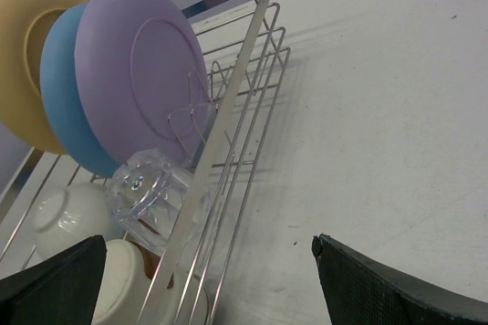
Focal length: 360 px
<question>Which is it in the photo: is the purple plate near (137, 53) to the left or to the right of the blue plate near (62, 105)? Format: JSON</question>
<answer>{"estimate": "right"}</answer>
<question>If the white bowl near (72, 214) marks the destination, how far should the purple plate near (137, 53) travel left/right, up/down and forward/back as the camera sees it? Report lengths in cm. Roughly is fine. Count right and down and forward as positive. Format: JSON</question>
<answer>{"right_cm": -8, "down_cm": 15, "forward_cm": 5}</answer>
<question>The blue plate near (62, 105) won't move. To reach it, does the purple plate near (137, 53) go up or down in the image? Format: JSON</question>
<answer>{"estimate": "down"}</answer>
